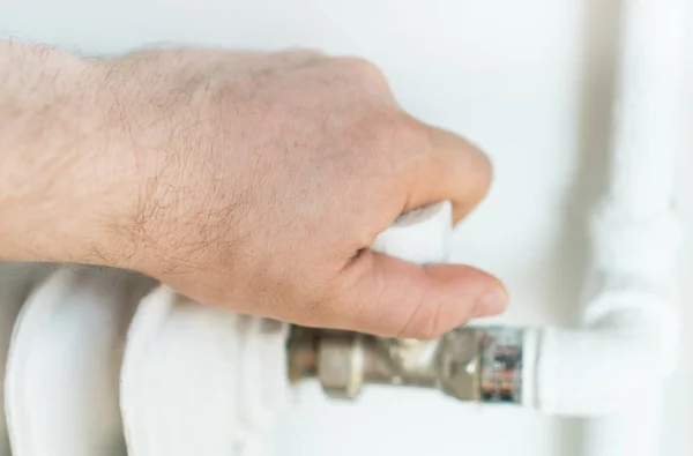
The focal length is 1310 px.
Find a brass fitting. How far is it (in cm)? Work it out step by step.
Position in the image: (411, 361)
Edges: (289, 357), (520, 366)
Size in pixels = sqrt((520 - 289)**2 + (366 - 357)**2) = 231 px
Real size ~ 8.3 cm
Distance = focal length * real size / size in pixels = 1310 * 8.3 / 231 = 47.1 cm
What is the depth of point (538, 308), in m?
0.559
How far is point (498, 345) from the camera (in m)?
0.467
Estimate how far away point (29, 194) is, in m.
0.424
